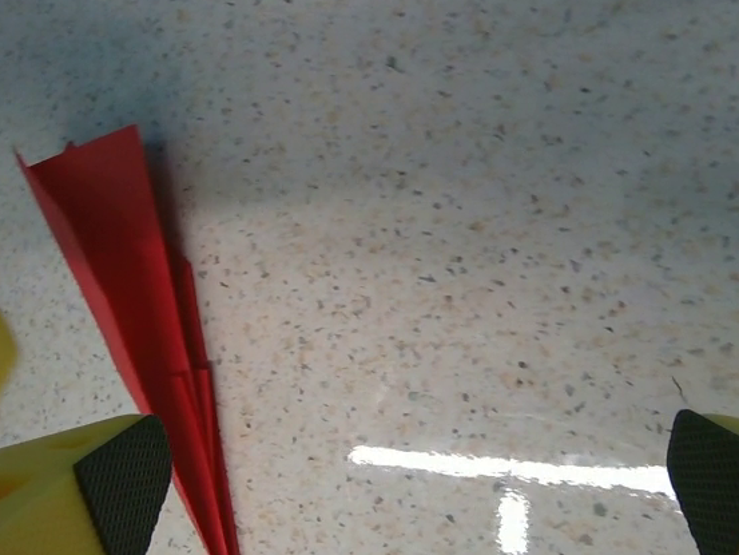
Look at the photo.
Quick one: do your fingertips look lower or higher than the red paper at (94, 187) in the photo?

lower

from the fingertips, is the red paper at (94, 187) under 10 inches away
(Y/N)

Y

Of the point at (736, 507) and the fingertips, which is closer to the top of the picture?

the fingertips

